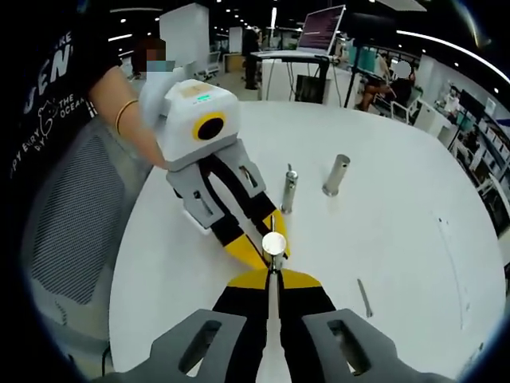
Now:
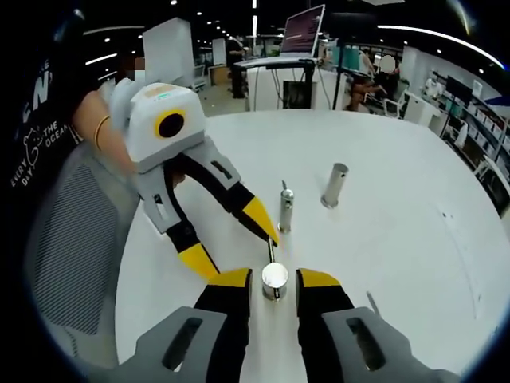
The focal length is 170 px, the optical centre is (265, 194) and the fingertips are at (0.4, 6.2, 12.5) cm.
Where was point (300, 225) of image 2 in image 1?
[300, 208]
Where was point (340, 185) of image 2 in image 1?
[342, 175]
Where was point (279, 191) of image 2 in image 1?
[285, 172]
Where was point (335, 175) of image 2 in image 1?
[337, 165]
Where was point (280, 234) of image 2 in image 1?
[282, 214]
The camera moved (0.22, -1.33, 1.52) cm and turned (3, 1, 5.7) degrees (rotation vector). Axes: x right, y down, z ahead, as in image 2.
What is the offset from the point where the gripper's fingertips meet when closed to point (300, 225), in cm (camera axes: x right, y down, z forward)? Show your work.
Same point in image 1: (300, 208)
Lens distortion: too large to triangulate
Depth by eye ≈ 21.3 cm
Right of the camera = (x - centre x) · depth / focal length = (300 - 265) · 21.3 / 170 = 4.4 cm
Down from the camera = (y - centre y) · depth / focal length = (225 - 194) · 21.3 / 170 = 3.9 cm
Offset = (right, down, depth) - fingertips = (4.4, 3.9, 21.3) - (0.4, 6.2, 12.5) = (4.0, -2.3, 8.8) cm
If I closed now, would that point be between the fingertips? no
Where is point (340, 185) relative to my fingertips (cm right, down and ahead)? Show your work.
Same point in image 1: (342, 175)
Lens distortion: small
With the camera's turn undone = (342, 175) rotated by (-3, -1, -5.7) degrees = (336, 177)
Parallax in y = 177 - 185 = -8 px, too small to triangulate
Depth by eye ≈ 20.2 cm
Right of the camera ≈ 9.6 cm
Down from the camera ≈ -1.2 cm
Offset = (right, down, depth) - fingertips = (9.6, -1.2, 20.2) - (0.4, 6.2, 12.5) = (9.2, -7.4, 7.7) cm
If I closed now, would that point be between the fingertips? no
